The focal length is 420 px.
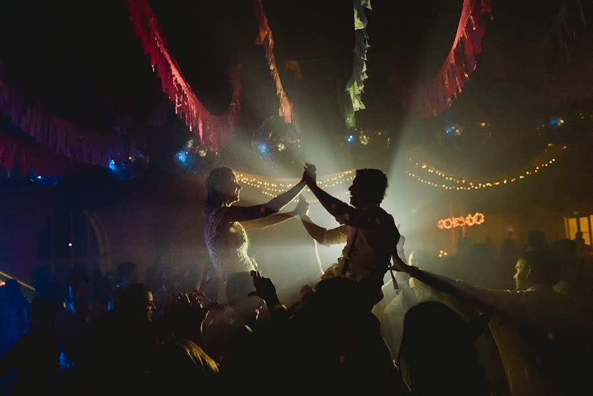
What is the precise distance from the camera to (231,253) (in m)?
3.77

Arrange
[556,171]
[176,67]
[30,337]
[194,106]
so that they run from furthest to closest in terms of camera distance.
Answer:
[556,171] > [194,106] > [176,67] > [30,337]

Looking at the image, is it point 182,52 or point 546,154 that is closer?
point 182,52

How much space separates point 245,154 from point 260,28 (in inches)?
212

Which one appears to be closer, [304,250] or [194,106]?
[194,106]

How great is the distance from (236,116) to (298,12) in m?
1.98

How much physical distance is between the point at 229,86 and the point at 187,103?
3.54 m

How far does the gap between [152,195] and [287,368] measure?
8141 mm

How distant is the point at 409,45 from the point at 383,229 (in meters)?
5.09

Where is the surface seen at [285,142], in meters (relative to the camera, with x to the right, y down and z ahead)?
(-0.17, -0.92, 6.86)

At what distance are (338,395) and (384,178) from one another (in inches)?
74.5

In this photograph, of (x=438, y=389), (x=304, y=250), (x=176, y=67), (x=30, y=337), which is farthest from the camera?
(x=304, y=250)

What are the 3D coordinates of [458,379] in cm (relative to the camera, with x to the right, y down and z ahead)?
(66, 74, 170)

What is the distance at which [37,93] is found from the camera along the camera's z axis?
416cm

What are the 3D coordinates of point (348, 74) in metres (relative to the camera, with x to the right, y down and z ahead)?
(1.02, -2.40, 8.12)

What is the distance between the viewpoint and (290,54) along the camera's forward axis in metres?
7.90

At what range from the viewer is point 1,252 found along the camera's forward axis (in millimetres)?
8305

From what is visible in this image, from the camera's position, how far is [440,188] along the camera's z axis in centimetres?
1155

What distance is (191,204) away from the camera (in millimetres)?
9258

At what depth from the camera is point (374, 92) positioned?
26.8 feet

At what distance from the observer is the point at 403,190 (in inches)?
437

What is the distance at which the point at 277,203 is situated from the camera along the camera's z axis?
3.76 meters

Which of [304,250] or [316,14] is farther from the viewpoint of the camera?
[304,250]
